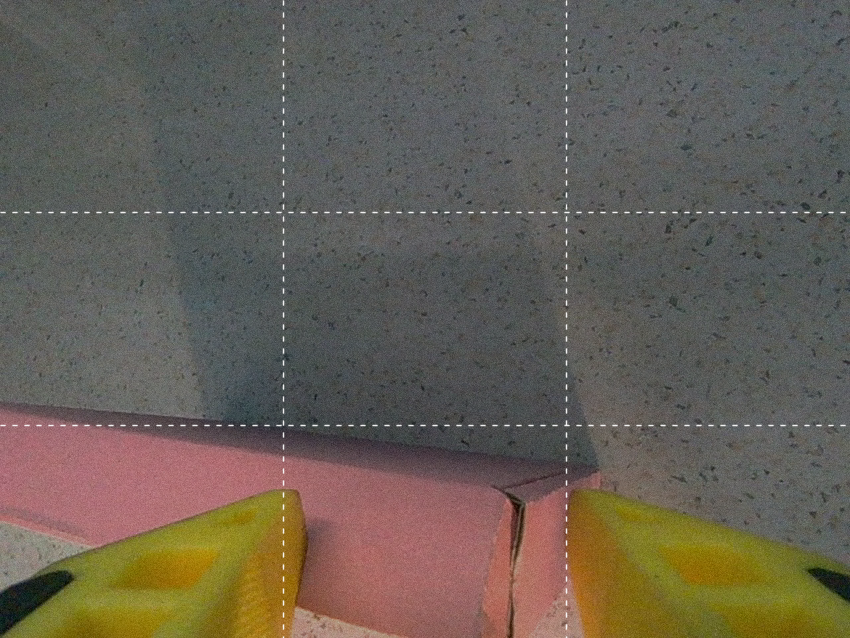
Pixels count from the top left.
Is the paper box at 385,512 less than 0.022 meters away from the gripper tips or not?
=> Yes
